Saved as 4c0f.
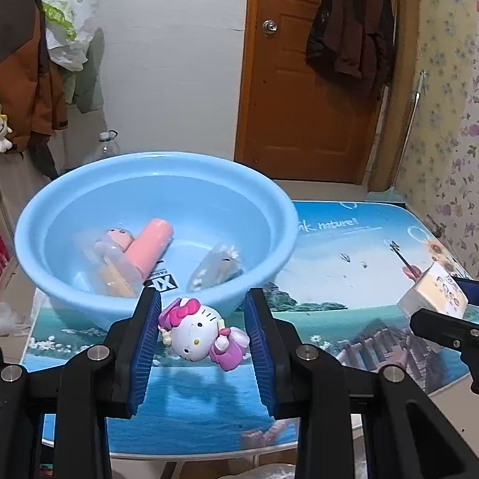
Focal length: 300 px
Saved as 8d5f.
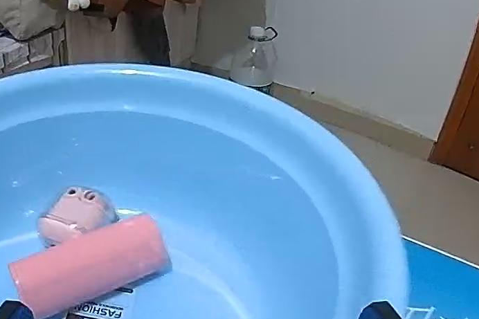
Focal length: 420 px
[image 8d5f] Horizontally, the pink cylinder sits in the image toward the left.
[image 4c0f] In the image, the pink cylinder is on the left.
